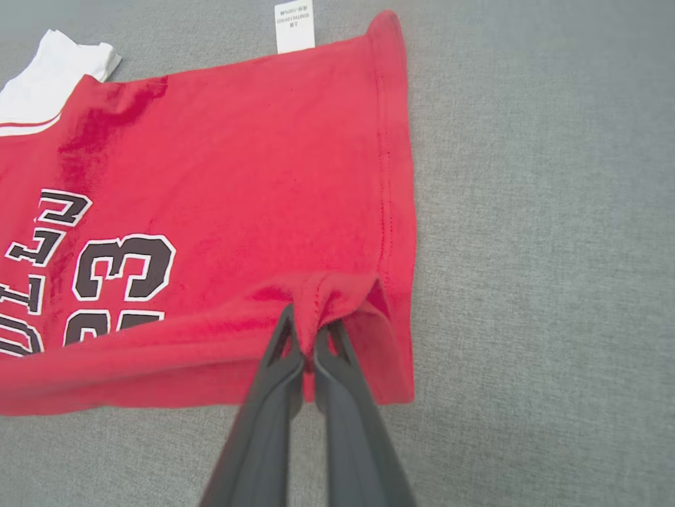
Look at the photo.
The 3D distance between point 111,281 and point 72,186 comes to 0.079 metres.
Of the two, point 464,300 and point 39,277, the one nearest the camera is point 464,300.
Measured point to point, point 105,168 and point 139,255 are 0.080 metres apart.
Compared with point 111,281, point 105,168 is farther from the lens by 0.033 metres.
